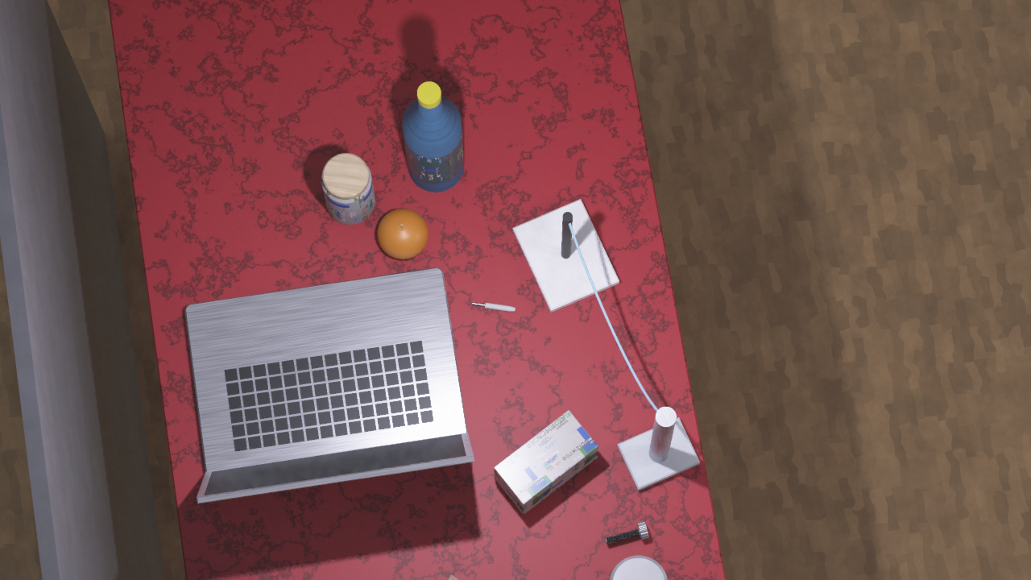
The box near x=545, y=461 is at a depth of 3.89 metres.
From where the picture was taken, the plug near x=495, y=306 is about 4.01 metres away.
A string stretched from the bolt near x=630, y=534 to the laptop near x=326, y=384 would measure 0.45 metres.
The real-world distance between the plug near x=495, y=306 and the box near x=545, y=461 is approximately 0.24 metres.
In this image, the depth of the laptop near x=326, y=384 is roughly 3.97 metres.
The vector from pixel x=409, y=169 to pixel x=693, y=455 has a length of 0.54 metres.
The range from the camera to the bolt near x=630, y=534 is 3.92 metres.
